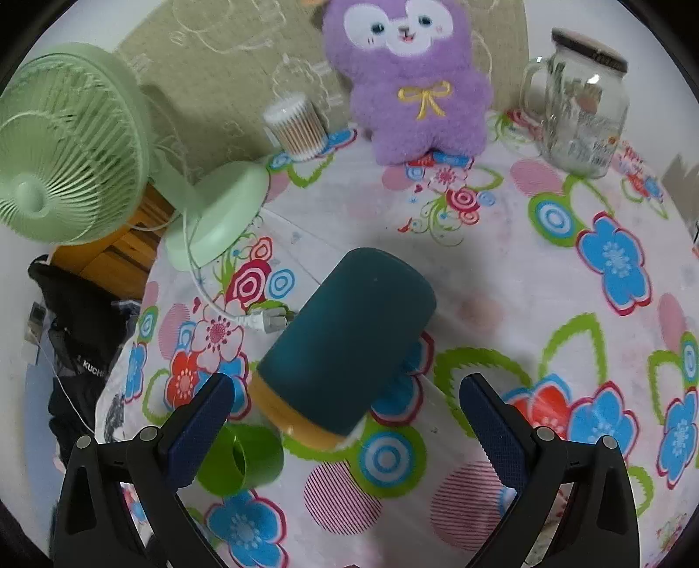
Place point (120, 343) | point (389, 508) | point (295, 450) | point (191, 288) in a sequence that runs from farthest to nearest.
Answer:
point (120, 343)
point (191, 288)
point (295, 450)
point (389, 508)

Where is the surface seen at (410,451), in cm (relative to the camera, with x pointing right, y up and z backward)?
(3.8, -9.2, -14.2)

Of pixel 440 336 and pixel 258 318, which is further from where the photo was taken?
pixel 258 318

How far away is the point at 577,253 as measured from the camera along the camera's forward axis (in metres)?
0.15

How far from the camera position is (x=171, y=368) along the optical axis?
230 millimetres

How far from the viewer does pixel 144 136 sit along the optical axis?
0.418 feet

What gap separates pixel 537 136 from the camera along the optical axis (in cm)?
19.9

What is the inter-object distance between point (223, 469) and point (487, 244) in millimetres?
251

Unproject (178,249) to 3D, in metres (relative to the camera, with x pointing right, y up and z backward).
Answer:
(-0.204, 0.060, -0.274)

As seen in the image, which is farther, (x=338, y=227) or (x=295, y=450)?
(x=338, y=227)

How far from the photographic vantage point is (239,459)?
16.1cm

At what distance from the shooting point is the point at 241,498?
15.6cm

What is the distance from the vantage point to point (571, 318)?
0.14 m

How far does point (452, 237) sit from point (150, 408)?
0.34 m

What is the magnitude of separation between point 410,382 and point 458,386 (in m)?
0.03

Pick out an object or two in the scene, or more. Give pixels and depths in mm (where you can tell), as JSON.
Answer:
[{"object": "purple plush toy", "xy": [415, 78], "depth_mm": 154}, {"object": "cotton swab box", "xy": [297, 126], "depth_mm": 248}, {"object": "glass jar", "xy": [576, 100]}, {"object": "flowered tablecloth", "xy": [502, 279], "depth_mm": 164}]

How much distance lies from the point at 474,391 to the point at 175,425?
0.11m

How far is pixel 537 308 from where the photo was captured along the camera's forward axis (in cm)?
14.8
